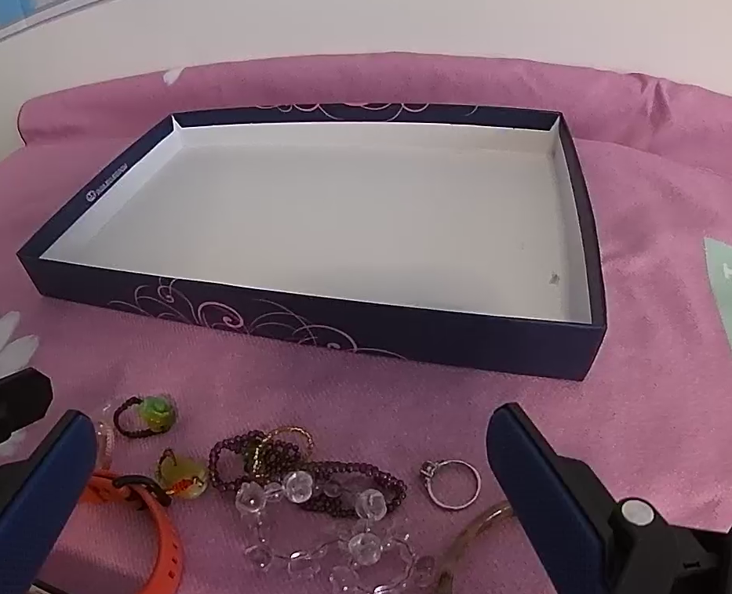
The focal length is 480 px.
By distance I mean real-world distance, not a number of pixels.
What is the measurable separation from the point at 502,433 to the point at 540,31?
0.331m

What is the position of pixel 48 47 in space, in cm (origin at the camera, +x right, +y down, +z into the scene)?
(-37.9, -31.0, 43.5)

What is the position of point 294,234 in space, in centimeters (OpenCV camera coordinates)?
(-3.9, -3.4, 25.9)

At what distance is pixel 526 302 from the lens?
0.210m

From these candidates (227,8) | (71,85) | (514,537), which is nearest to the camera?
(514,537)

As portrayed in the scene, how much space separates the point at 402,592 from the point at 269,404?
8.9cm

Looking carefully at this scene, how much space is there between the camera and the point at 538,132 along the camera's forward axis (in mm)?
284

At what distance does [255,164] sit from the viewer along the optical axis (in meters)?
0.322

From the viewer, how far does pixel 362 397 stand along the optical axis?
0.597 feet

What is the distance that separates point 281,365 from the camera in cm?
19.6

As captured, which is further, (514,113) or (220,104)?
(220,104)

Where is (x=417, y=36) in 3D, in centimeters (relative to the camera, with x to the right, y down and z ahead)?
(4.9, -21.0, 34.9)

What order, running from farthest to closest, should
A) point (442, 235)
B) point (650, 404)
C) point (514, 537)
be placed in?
point (442, 235) > point (650, 404) > point (514, 537)

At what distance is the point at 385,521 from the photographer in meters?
0.145

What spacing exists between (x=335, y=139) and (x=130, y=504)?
0.867 feet

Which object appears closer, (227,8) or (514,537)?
(514,537)

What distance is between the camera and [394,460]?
16.2 centimetres

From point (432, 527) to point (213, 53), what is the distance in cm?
43.8

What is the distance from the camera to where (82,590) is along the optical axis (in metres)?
0.123

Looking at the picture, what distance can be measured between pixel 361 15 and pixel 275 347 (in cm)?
29.5

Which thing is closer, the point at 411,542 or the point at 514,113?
the point at 411,542

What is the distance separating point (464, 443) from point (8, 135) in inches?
30.24

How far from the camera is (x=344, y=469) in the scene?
158 mm
